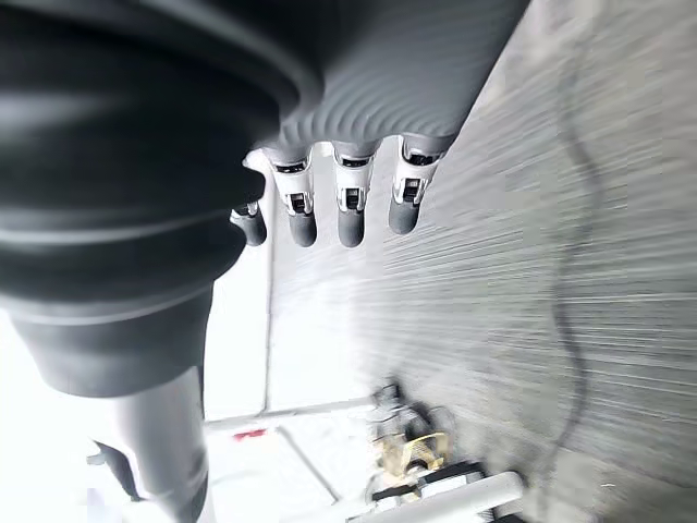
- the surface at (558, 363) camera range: 0.61 metres.
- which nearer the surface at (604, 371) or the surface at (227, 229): The surface at (227, 229).
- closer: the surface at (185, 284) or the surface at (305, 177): The surface at (185, 284).
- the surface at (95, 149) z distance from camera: 0.05 metres.
